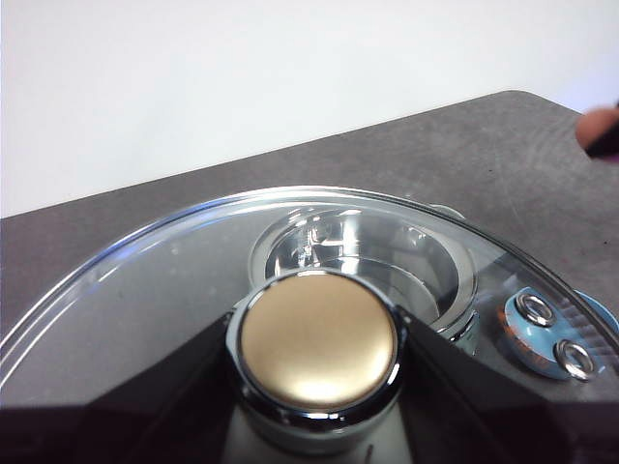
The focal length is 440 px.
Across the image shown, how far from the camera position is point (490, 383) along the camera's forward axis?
0.282 feet

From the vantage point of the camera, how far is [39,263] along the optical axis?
2.228 ft

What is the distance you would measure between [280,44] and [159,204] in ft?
1.214

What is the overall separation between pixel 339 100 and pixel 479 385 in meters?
0.916

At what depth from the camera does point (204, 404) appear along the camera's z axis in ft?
0.310

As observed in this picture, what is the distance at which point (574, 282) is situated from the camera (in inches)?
23.74

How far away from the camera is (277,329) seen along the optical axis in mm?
102

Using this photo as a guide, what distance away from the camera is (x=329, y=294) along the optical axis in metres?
0.110

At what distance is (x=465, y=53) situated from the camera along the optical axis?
1011mm

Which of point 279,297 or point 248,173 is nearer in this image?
point 279,297

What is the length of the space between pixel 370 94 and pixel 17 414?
983mm

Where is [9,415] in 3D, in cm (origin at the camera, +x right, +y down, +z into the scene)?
(-4.0, 2.4, 5.7)

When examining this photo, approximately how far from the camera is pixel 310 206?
8.65 inches

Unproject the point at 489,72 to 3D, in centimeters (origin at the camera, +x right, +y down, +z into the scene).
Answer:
(42.3, -39.3, 107.8)

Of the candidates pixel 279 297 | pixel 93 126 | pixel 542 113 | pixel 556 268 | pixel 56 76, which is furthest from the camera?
pixel 542 113

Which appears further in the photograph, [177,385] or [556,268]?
[556,268]

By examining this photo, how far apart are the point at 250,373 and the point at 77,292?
118 millimetres
